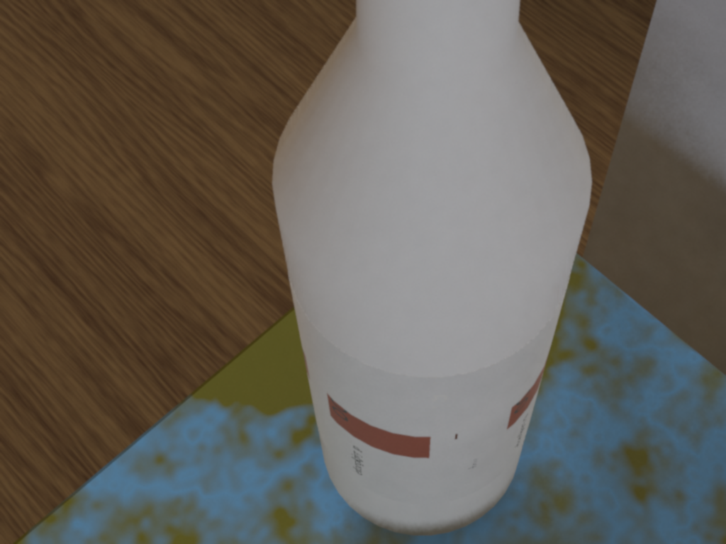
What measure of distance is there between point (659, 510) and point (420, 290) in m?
0.213

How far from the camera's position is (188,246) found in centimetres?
140.3

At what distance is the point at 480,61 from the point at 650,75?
422 mm

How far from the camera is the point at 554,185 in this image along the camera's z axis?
0.806 feet

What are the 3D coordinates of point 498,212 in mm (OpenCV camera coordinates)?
(28, -12, 238)

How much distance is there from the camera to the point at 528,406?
1.132 ft

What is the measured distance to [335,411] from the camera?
335mm

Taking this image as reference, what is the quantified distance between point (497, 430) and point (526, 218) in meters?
0.109

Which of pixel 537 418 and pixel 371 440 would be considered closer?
pixel 371 440

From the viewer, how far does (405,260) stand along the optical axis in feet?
0.797

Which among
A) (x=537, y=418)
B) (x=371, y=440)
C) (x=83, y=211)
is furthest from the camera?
(x=83, y=211)

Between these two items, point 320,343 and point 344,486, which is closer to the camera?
point 320,343

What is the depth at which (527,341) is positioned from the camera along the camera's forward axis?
0.285m

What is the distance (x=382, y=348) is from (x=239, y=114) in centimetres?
125.5

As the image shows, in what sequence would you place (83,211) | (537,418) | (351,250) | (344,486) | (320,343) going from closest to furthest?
(351,250)
(320,343)
(344,486)
(537,418)
(83,211)

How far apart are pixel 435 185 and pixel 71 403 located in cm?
114.8

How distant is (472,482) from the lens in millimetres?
369

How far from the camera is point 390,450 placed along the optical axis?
0.337 metres

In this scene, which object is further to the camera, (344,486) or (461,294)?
(344,486)

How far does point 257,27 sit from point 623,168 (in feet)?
3.188

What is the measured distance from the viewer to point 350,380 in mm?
301

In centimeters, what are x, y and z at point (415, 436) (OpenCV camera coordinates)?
(1.5, 4.7, 32.2)

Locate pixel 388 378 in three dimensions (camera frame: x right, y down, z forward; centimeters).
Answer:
(0.6, 2.7, 28.8)
